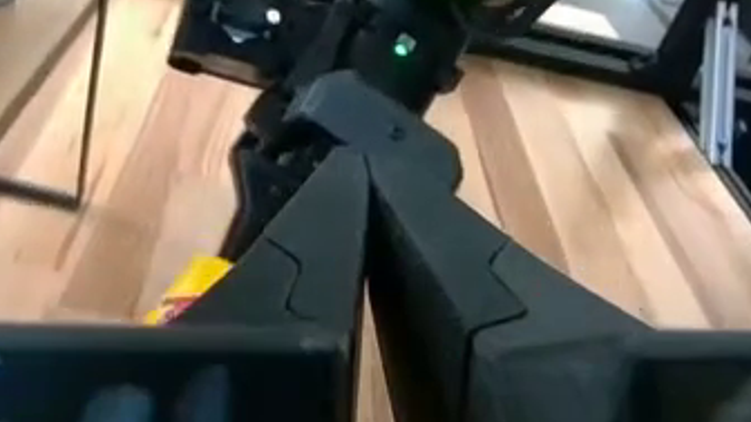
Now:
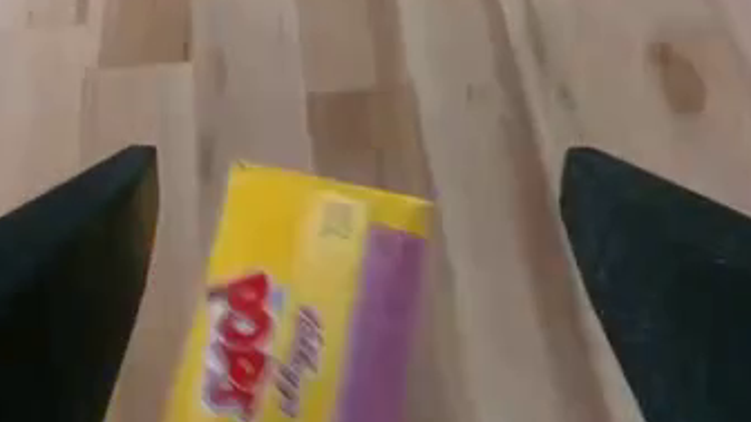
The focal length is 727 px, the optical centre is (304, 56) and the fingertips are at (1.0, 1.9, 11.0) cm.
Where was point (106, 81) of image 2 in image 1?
[59, 316]
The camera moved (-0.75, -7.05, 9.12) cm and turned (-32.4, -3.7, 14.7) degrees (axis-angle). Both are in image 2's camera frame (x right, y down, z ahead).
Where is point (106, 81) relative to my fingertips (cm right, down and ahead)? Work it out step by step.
Same point in image 1: (59, 316)
Lens distortion: small
Without the rotation = (59, 316) rotated by (32.4, 3.7, -14.7) degrees = (139, -60)
Shift in y = -60 - 81 = -141 px
Pixels from centre = -60 - 56 = -116 px
Depth = (focal length * move down - pixels from centre * move ahead) / shift = (727 * (-7.05) - (-116) * 9.12) / (-141) = (-5125.35 - (-1057.92)) / (-141) = -4067.43 / (-141) = 28.8 cm
Right of the camera = (x - centre x) * depth / focal length = (106 - 304) * 28.8 / 727 = -7.8 cm
Down from the camera = (y - centre y) * depth / focal length = (81 - 56) * 28.8 / 727 = 1.0 cm
Offset = (right, down, depth) - fingertips = (-7.8, 1.0, 28.8) - (1.0, 1.9, 11.0) = (-8.8, -0.9, 17.8) cm
Would closing now pinch that exact spot? no
